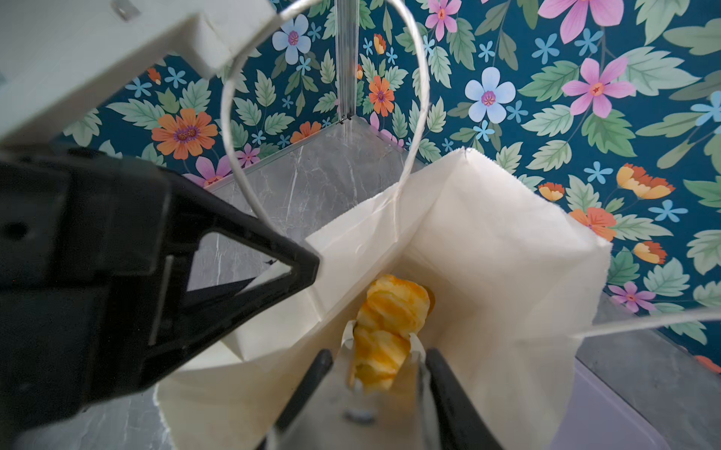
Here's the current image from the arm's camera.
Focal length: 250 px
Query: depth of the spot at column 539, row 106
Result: Looks like 16 in.
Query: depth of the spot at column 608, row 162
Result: Looks like 15 in.
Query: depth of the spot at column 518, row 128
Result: Looks like 17 in.
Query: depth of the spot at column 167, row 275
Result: Looks like 3 in.
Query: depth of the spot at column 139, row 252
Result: Looks like 3 in.
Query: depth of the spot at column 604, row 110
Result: Looks like 14 in.
